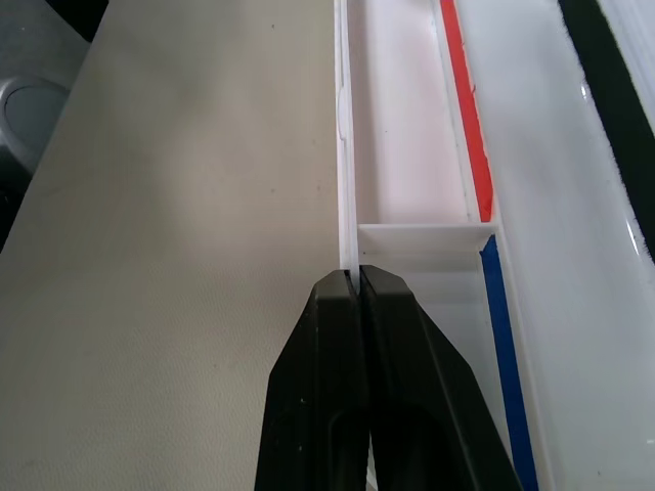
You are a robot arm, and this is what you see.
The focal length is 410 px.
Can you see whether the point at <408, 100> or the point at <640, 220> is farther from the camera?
The point at <408, 100>.

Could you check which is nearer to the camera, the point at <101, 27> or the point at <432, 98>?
The point at <432, 98>.

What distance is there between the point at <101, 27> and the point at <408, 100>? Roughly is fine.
0.14 m.

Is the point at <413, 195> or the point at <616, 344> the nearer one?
The point at <616, 344>.

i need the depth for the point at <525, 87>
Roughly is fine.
0.12 m.

